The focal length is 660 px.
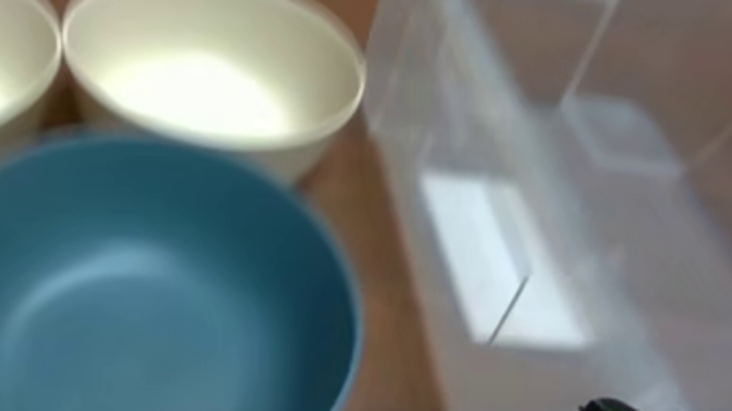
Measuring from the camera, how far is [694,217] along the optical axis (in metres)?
0.498

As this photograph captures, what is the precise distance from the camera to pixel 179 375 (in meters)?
0.282

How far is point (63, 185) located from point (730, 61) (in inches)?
18.10

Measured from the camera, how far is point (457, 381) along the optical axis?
331mm

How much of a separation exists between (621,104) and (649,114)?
2.2 centimetres

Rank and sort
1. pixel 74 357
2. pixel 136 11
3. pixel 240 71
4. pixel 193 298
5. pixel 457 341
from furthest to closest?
1. pixel 240 71
2. pixel 136 11
3. pixel 457 341
4. pixel 193 298
5. pixel 74 357

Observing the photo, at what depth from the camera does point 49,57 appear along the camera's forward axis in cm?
32.4

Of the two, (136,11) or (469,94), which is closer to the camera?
(469,94)

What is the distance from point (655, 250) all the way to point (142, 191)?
1.083ft

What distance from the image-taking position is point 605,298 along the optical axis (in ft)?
0.673

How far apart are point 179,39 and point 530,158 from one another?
0.862ft

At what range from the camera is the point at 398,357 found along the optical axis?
13.01 inches

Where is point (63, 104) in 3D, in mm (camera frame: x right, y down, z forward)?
(-177, -60, 363)

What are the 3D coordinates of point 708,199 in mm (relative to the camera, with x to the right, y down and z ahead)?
(241, -5, 513)

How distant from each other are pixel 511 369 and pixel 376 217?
11.1 cm

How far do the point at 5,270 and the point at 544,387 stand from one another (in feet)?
0.860

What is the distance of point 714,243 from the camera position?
1.582 ft

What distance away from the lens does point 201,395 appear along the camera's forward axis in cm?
27.9

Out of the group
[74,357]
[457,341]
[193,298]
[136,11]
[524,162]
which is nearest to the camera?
[524,162]

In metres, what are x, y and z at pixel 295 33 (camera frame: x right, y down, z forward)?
(-0.046, -0.111, 0.420)

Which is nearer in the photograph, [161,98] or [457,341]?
[457,341]

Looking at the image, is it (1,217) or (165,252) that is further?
(165,252)

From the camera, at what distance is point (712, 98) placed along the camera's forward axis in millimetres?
518
